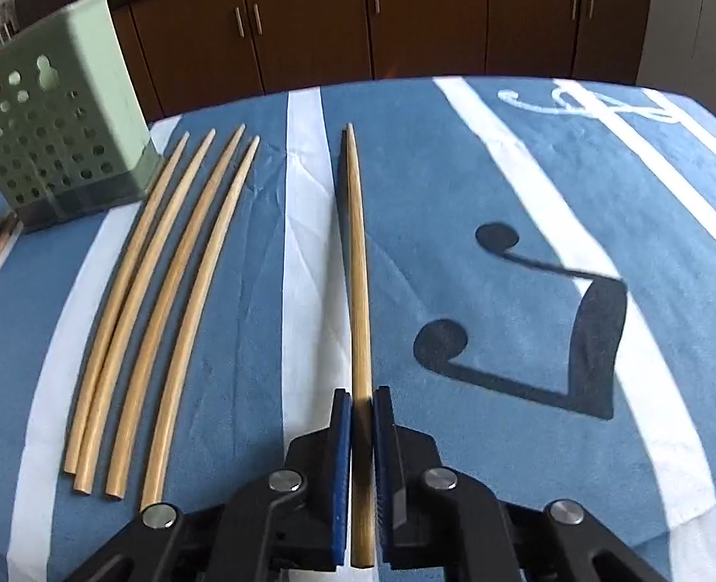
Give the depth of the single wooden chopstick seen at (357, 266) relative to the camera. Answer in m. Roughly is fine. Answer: The camera is 0.17 m from the single wooden chopstick seen at (357, 266).
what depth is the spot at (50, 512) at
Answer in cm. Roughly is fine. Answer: Depth: 11 cm.
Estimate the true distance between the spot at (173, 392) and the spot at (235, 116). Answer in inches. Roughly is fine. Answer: Estimated: 10 in.
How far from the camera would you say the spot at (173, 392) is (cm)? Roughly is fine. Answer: 14 cm from the camera.
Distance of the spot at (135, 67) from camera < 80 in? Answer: Yes
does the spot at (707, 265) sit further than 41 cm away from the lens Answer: No
